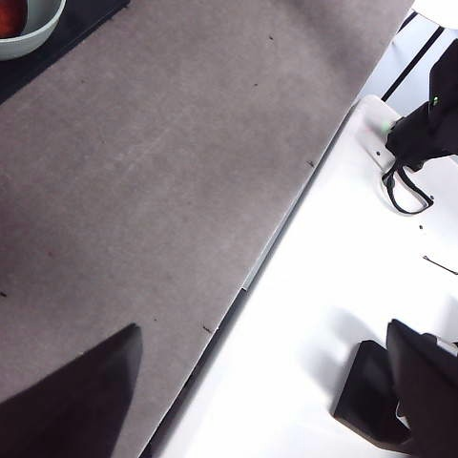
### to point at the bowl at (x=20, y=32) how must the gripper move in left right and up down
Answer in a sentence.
The offset is 8.0 in to the left and 3.8 in up.

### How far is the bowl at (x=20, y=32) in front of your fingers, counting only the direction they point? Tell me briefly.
11.3 in.

